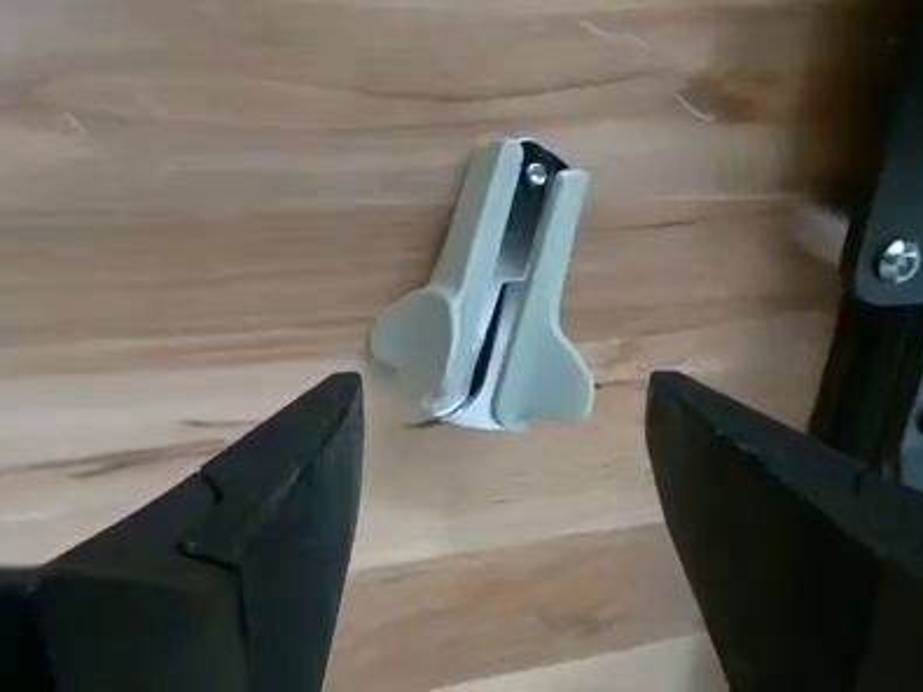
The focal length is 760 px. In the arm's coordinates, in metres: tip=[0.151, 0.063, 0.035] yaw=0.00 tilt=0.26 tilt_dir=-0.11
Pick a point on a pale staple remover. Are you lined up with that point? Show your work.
Pale staple remover: pixel (489, 295)
Where the gripper would land: (412, 245)
Offset right in the image ≈ 0.012 m
Offset up in the image ≈ -0.006 m
Image right, in the arm's axes = (cos(yaw), sin(yaw)) = (cos(0.00), sin(0.00)) = (1.000, 0.000)
Image up, in the arm's axes = (-sin(yaw), cos(yaw)) = (0.000, 1.000)
Move = offset right × image right + offset up × image up = 0.012 × (1.000, 0.000) + (-0.006) × (0.000, 1.000) = (0.012, -0.006) m
Goal = tip + move = (0.151, 0.063) + (0.012, -0.006) = (0.163, 0.057) m
Distance to move = √(0.012² + (-0.006)²) = 0.013 m
Lined up (within 0.02 m)? 0.013 < 0.02, so yes
